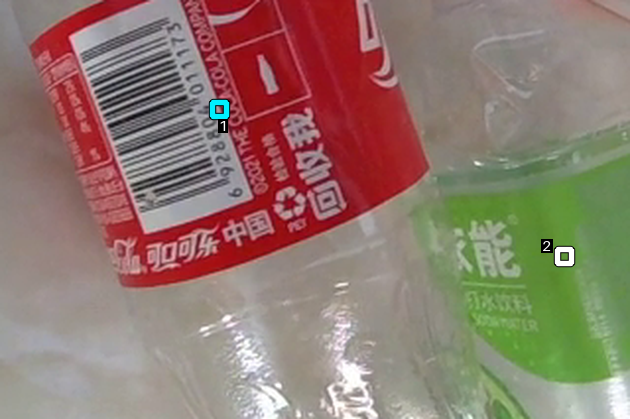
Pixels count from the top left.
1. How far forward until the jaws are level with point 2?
54 millimetres
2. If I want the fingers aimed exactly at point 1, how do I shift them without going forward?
Left: 15 millimetres, up: 20 millimetres
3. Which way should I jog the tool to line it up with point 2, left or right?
Right
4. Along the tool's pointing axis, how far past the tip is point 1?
35 millimetres
